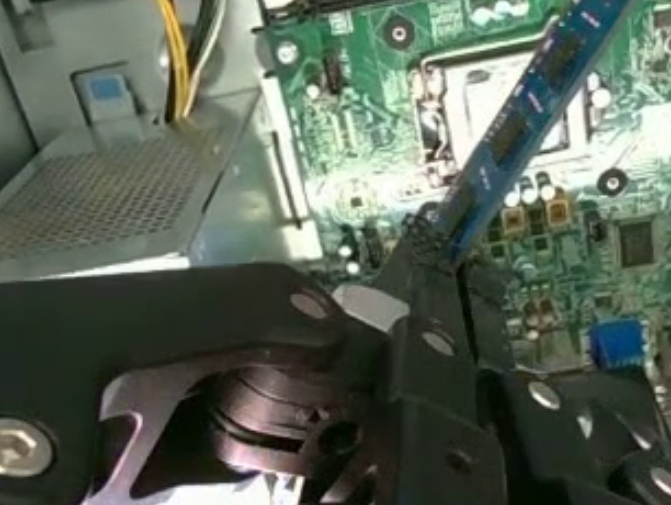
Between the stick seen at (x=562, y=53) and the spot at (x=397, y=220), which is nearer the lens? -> the stick seen at (x=562, y=53)
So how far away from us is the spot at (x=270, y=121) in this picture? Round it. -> 36 cm
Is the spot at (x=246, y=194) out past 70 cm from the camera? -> no
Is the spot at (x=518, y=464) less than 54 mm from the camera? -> no
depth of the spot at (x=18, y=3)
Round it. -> 35 cm
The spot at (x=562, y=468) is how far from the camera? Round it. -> 10 cm
